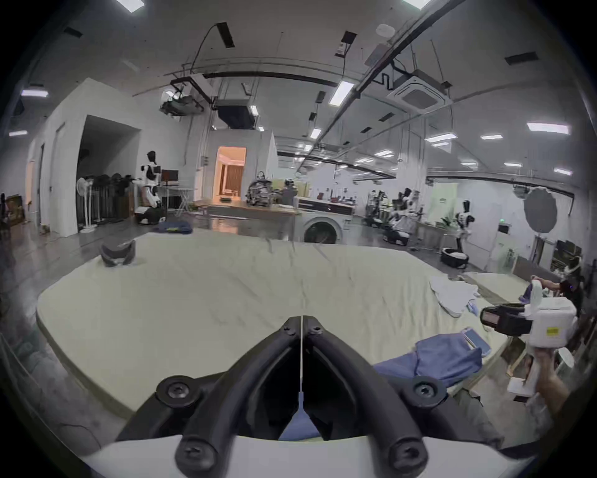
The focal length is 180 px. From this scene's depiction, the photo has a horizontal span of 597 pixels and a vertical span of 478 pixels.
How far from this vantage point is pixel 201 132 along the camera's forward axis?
4.858 meters

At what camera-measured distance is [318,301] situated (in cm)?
58.2

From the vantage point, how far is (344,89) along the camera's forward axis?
289.5 centimetres

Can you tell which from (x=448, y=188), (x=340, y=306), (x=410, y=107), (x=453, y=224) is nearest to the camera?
(x=340, y=306)

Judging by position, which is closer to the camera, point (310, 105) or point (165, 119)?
point (165, 119)

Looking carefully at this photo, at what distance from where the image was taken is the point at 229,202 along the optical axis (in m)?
1.626

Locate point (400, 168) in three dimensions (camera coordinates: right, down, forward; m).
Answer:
(4.254, -2.974, 6.229)

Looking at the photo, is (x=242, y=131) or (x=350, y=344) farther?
(x=242, y=131)

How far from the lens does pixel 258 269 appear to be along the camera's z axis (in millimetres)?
741

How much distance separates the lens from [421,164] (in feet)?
18.925

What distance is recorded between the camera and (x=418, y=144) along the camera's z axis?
5555 millimetres

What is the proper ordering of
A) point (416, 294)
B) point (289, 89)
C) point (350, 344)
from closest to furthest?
point (350, 344)
point (416, 294)
point (289, 89)

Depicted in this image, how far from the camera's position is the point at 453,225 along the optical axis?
3.229m

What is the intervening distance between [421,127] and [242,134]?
7.366m

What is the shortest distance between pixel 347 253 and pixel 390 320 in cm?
65.1

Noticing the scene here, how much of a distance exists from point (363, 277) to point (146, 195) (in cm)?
412.6

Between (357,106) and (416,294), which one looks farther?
(357,106)

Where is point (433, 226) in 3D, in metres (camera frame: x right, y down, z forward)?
(3.717, -0.369, 3.962)

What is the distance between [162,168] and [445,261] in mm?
8144

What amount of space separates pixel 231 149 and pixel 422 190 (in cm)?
783.9

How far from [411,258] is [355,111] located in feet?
27.766

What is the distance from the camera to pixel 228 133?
5.624m

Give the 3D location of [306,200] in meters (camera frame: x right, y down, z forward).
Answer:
(0.071, -0.383, 1.729)
